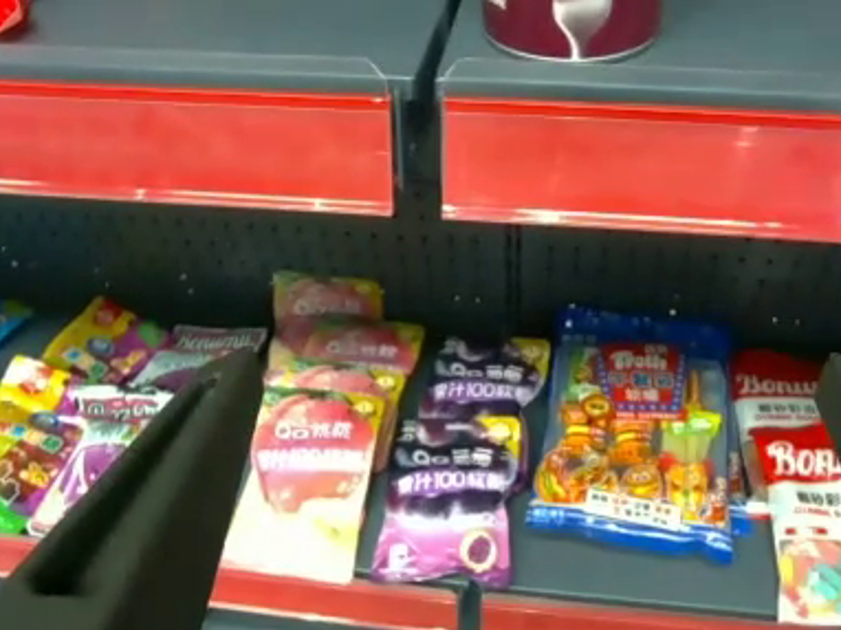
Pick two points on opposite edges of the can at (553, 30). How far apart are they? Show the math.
Actual size: about 5.9 cm
Opposite edges: (487, 30), (657, 30)
Size in the image = 657 - 487 = 170 px
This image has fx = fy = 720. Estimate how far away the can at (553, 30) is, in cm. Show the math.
Distance from the camera = focal length * actual size / size in the image = 720 * 5.9 / 170 = 25.0 cm
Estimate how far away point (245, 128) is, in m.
0.249
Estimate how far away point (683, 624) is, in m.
0.546
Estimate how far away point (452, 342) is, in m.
0.687
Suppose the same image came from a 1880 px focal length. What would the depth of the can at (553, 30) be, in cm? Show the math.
Distance from the camera = focal length * actual size / size in the image = 1880 * 5.9 / 170 = 65.2 cm
